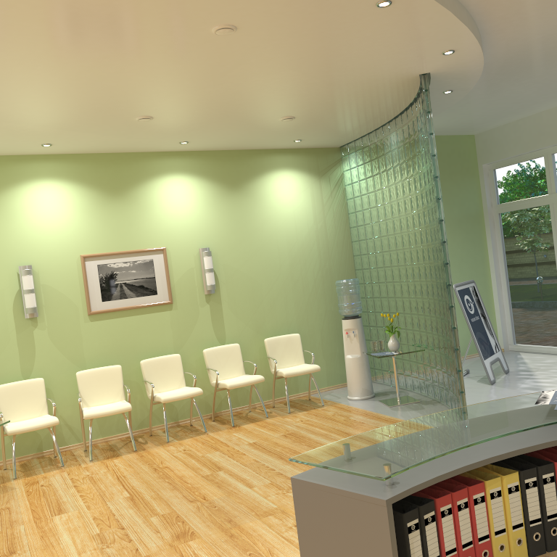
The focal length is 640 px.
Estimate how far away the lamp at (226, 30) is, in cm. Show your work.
Edges: (212, 31), (237, 27)
Physical span ≈ 16.3 cm
Span in the image = √((237 − 212)² + (31 − 27)²) = 25 px
Depth = focal length × physical span ÷ span in the image = 640 × 16.3 ÷ 25 = 417.3 cm
